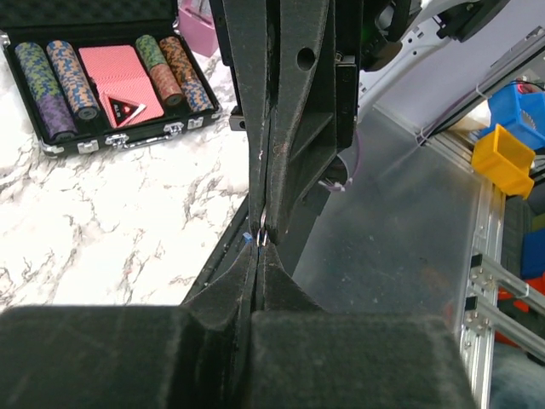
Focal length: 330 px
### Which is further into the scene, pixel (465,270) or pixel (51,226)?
pixel (465,270)

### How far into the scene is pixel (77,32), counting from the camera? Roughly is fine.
576 millimetres

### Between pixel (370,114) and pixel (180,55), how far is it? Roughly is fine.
472 millimetres

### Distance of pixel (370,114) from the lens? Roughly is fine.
839 millimetres

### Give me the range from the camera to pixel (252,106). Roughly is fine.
150 millimetres

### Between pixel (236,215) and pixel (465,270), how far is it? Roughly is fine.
549 millimetres

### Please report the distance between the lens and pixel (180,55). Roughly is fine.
630 millimetres

